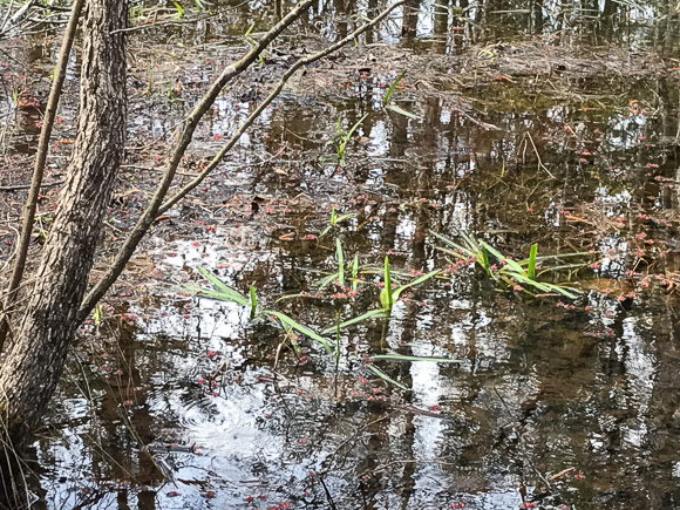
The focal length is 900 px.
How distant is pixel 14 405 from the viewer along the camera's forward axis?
3.45m

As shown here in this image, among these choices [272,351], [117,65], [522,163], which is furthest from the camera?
[522,163]

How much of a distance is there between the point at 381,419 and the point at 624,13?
8419 millimetres

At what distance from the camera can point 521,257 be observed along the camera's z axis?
19.2ft

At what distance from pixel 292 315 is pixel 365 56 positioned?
4.71 m

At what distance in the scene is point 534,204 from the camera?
21.6ft

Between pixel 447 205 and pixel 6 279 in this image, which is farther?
pixel 447 205

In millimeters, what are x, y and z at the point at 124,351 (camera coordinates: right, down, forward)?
(-1115, 498, 4660)

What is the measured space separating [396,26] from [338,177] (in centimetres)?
399

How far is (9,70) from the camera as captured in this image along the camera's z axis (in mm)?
8297

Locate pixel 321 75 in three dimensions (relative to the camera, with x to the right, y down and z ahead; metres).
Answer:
(-0.17, -1.71, 8.63)

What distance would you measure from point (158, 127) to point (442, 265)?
113 inches

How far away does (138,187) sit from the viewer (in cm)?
637

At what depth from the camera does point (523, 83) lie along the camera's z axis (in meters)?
8.81

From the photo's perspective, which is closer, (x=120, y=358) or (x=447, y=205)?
(x=120, y=358)

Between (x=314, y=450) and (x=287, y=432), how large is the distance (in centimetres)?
19

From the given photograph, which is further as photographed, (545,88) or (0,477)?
(545,88)

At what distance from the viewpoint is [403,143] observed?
745 cm

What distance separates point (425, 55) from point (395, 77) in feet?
2.37

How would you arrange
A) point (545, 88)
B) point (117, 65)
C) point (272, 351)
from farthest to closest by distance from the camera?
point (545, 88) → point (272, 351) → point (117, 65)

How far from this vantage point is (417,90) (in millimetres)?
8425

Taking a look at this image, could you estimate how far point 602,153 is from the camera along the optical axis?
7434 mm

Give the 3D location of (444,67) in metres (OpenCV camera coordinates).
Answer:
(1.04, -1.87, 9.04)
